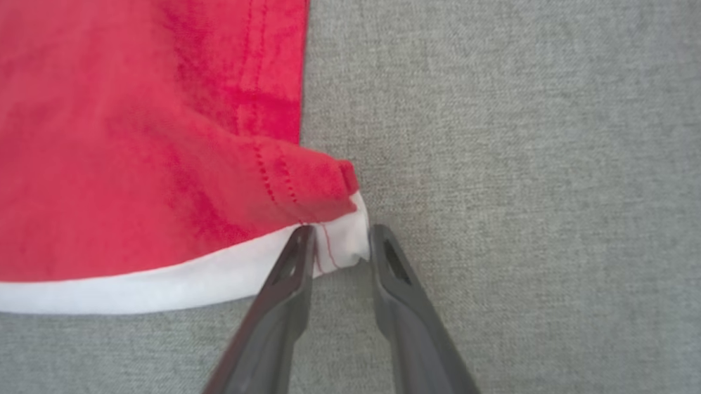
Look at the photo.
Compute the depth of pixel (610, 99) in camera coordinates.
(A) 6 centimetres
(B) 10 centimetres
B

Along the viewing direction, how far away is pixel (447, 134)?
(A) 16 centimetres
(B) 10 centimetres
B

How far into the scene is pixel (571, 130), counting from the camera?
(A) 10 centimetres
(B) 19 centimetres
A

I want to know how far pixel (31, 375) is from the camera.
(A) 11 centimetres
(B) 5 centimetres
(C) 23 centimetres
(D) 49 centimetres
A

Pixel (326, 222) — depth?
(A) 14 centimetres
(B) 22 centimetres
(C) 10 centimetres
(D) 32 centimetres
C

Could you estimate how far pixel (638, 182) is from the camera?
(A) 6 centimetres
(B) 4 centimetres
(C) 9 centimetres
(D) 3 centimetres
C

How far is it from pixel (326, 222) over to pixel (91, 249)?
(A) 2 centimetres
(B) 1 centimetre
(C) 4 centimetres
(D) 7 centimetres
D

